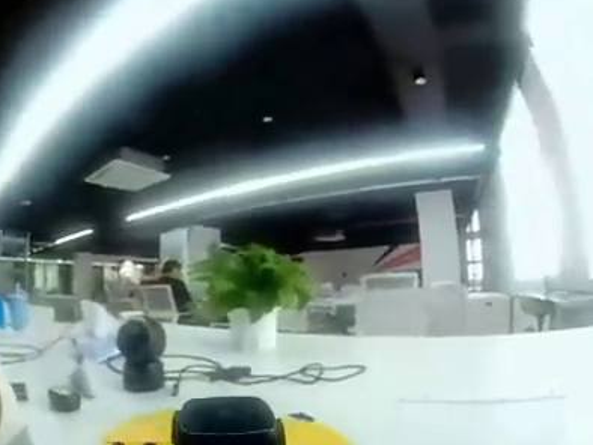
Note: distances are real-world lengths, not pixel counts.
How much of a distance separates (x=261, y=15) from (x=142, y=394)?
85.98 inches

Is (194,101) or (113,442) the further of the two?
(194,101)

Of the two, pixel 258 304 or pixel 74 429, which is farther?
pixel 258 304

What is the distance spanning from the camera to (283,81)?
2551mm

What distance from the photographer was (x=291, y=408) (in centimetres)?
42.4

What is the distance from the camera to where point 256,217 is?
5.38 metres

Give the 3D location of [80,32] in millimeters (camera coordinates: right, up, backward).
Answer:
(-1358, 1378, -1509)

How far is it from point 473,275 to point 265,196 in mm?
3626

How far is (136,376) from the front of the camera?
45.8 cm

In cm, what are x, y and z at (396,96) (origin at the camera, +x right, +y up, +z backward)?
(98.2, 120.5, -278.2)

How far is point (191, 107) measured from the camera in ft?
8.96

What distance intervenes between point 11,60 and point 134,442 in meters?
2.81

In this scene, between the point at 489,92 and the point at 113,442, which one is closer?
the point at 113,442

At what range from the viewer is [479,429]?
0.952 ft

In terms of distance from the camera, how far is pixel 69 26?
1425 millimetres

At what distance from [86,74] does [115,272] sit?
3.45 meters

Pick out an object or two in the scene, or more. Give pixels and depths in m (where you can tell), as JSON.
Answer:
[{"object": "black cable", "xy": [258, 375]}, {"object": "white tabletop", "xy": [529, 405]}, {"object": "potted plant", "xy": [252, 289], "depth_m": 0.830}]

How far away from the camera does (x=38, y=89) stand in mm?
1849
